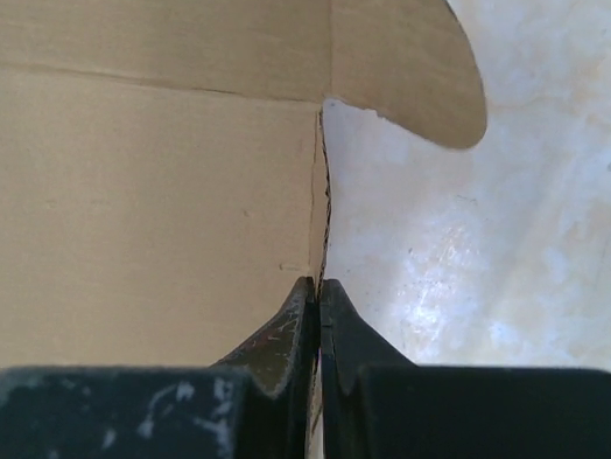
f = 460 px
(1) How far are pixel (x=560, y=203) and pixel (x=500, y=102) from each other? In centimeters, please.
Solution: 7.5 cm
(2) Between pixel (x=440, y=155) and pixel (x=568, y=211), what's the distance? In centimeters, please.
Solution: 9.0 cm
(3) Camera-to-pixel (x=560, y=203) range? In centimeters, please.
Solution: 28.3 cm
